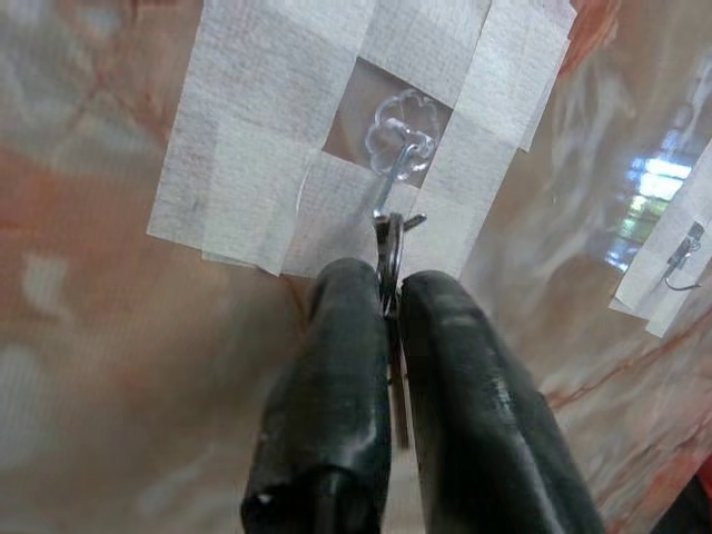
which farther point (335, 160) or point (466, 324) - Point (335, 160).
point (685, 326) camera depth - 28.5 centimetres.
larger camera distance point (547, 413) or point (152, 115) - Point (152, 115).
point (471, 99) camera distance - 11.8 centimetres.
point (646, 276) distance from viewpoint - 21.7 centimetres.
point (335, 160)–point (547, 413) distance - 7.1 centimetres.
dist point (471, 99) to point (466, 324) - 7.1 centimetres.
